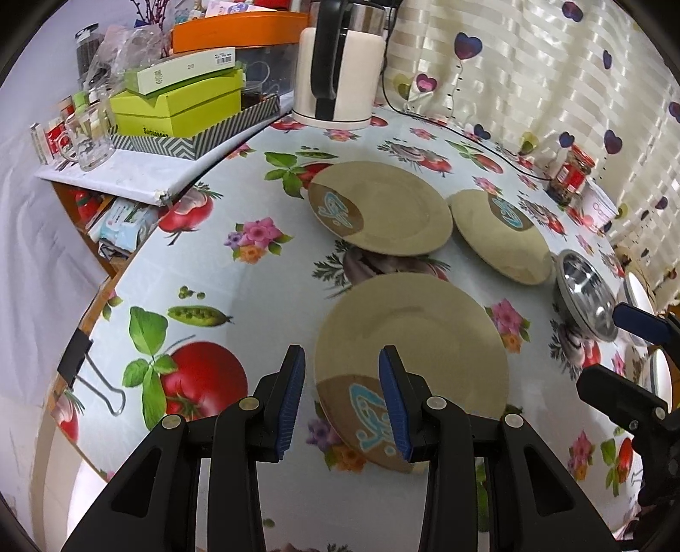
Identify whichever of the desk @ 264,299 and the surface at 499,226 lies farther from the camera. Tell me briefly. It's the surface at 499,226.
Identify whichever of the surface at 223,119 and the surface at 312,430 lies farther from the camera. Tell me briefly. It's the surface at 223,119.
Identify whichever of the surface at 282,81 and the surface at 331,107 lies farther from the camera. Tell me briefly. It's the surface at 282,81.
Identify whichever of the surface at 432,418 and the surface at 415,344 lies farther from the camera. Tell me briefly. It's the surface at 415,344.
